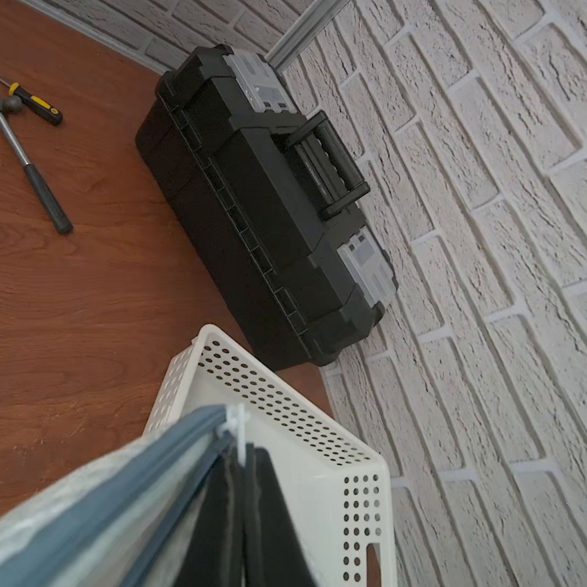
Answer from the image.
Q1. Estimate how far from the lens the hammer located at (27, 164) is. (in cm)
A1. 40.4 cm

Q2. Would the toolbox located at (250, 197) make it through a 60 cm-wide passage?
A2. yes

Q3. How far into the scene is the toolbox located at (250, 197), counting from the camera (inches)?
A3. 18.5 in

